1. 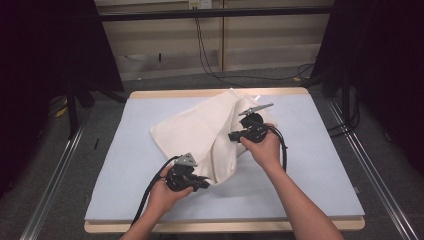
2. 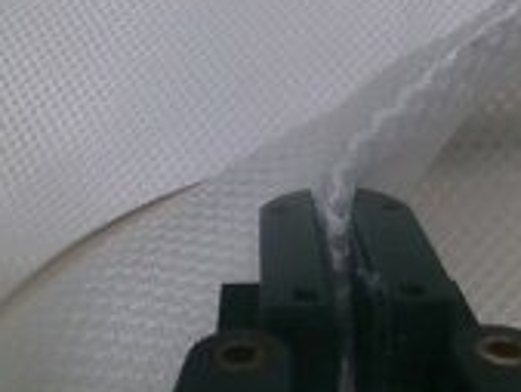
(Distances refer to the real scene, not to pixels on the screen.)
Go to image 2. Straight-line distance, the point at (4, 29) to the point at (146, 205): 12.0 centimeters.
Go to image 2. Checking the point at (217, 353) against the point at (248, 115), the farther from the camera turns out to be the point at (248, 115).
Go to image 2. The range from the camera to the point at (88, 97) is 26.2 centimeters.
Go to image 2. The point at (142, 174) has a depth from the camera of 23.8 centimeters.
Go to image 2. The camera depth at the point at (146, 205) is 23.1 centimeters.
